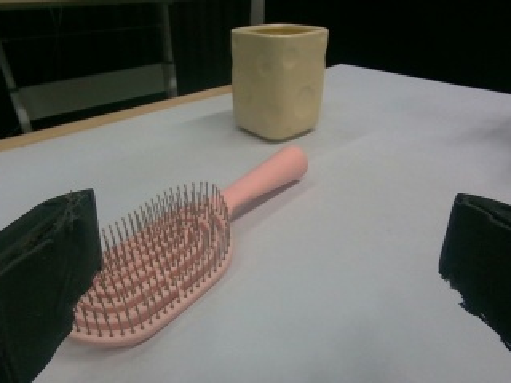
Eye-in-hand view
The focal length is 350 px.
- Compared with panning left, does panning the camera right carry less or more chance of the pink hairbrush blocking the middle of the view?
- less
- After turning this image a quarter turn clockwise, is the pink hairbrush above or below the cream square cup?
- above
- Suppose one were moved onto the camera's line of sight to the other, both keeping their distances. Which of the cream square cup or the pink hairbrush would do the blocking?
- the pink hairbrush
